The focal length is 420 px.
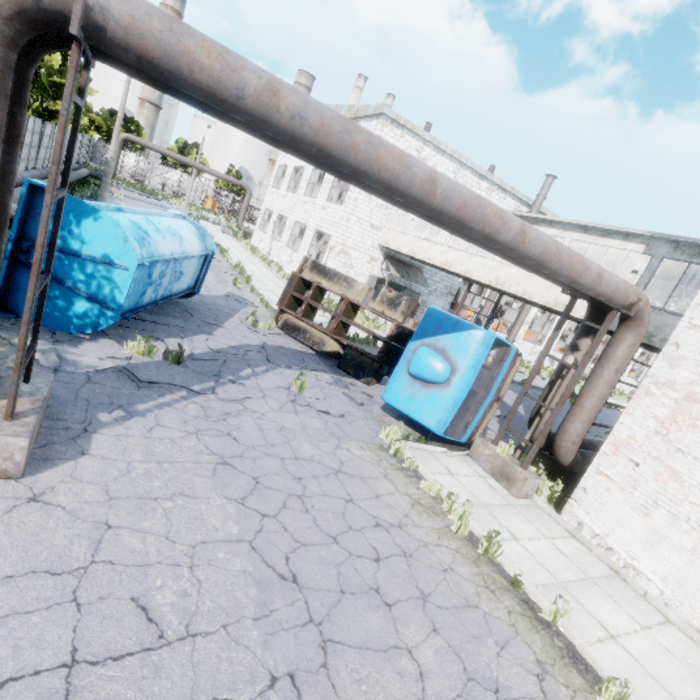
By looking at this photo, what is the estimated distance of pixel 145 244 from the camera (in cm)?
929

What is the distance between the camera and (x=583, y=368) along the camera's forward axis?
948 centimetres

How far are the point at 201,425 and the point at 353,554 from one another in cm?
357

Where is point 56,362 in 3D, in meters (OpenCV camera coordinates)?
(-5.46, 0.24, 7.64)

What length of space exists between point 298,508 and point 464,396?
17.9ft

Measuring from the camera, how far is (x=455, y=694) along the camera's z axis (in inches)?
178

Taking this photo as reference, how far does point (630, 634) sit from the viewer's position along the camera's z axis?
265 inches

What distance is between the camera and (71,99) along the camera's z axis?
4.05 metres

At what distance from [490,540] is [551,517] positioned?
283 cm

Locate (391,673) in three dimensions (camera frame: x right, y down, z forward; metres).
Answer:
(0.44, 3.50, 4.46)

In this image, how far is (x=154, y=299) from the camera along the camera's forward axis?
10.9 m

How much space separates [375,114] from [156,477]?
2421cm

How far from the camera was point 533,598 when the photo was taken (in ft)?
21.6

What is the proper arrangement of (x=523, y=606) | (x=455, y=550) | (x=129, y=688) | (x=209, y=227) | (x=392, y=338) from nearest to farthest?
(x=129, y=688), (x=523, y=606), (x=455, y=550), (x=392, y=338), (x=209, y=227)

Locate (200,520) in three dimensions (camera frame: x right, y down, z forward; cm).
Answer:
(-198, 225, 543)

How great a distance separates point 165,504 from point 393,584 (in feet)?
10.8

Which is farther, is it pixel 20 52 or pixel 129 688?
pixel 20 52

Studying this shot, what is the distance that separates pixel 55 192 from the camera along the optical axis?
4353 mm

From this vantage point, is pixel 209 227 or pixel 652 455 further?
pixel 209 227

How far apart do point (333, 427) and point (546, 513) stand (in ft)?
17.5

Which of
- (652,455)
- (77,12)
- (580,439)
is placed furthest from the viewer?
(580,439)

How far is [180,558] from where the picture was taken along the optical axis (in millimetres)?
4769

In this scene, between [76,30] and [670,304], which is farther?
[670,304]
